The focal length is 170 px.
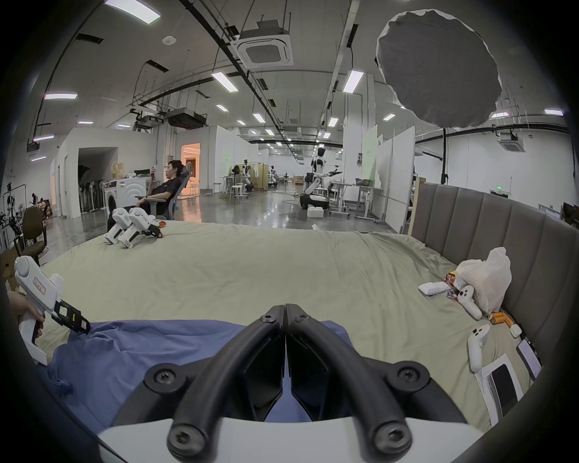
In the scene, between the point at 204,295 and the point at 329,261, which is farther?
the point at 329,261

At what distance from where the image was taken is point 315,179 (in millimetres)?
3939

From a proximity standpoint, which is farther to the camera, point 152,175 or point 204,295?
point 152,175

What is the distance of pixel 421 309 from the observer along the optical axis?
1.102 ft

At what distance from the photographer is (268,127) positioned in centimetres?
673.6

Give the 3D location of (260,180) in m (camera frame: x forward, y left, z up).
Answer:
(6.784, 1.223, 2.113)

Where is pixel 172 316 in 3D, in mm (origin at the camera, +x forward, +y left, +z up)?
(294, 260, -188)

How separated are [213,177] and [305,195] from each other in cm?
428.8

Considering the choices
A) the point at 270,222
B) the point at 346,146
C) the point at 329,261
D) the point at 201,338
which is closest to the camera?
the point at 201,338

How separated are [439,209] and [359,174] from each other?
513.6 cm

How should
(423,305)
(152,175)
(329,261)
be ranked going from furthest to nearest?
(152,175), (329,261), (423,305)

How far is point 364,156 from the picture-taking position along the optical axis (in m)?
3.82

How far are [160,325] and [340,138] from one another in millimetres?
7805

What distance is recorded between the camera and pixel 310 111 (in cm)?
633.9

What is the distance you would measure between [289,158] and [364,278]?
7062 mm

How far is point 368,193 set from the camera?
361.0cm

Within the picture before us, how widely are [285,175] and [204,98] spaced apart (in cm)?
490.3

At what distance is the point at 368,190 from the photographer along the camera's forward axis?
3.69 m

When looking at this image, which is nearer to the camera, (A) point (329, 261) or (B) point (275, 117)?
(A) point (329, 261)

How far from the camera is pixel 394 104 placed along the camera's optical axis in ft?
15.64

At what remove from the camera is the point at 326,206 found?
3892mm

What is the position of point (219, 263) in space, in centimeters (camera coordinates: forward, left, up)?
(54.6, 23.7, -10.8)

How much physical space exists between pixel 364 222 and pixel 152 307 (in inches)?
138.80
